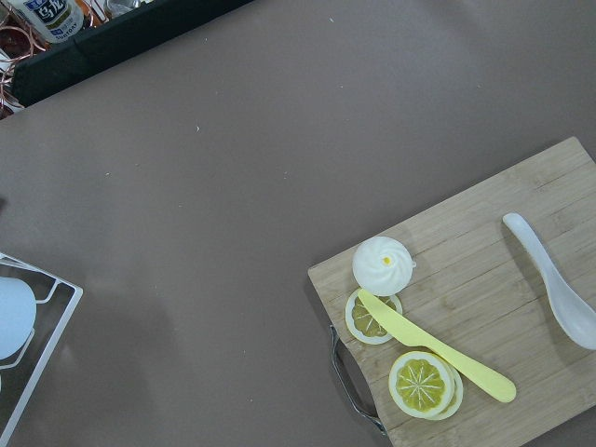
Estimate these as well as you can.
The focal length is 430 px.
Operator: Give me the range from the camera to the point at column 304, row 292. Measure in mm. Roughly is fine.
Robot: 466
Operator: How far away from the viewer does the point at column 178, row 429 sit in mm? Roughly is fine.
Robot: 440
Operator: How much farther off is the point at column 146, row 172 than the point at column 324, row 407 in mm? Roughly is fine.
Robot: 80
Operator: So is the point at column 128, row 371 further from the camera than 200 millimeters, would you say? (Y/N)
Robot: Y
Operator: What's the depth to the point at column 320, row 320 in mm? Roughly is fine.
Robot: 458
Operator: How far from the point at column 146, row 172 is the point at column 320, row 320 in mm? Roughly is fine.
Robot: 268
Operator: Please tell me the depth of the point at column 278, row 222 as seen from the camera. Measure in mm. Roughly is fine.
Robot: 489
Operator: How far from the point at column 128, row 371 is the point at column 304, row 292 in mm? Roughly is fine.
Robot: 204
